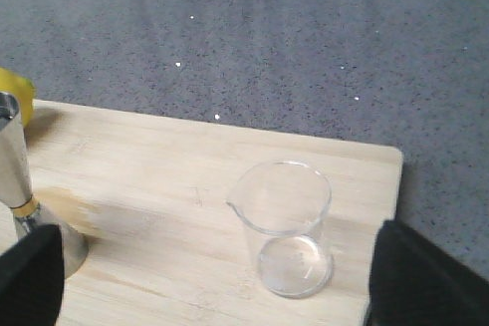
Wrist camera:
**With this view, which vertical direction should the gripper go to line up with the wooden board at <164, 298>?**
down

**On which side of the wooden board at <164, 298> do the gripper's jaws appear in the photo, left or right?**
right

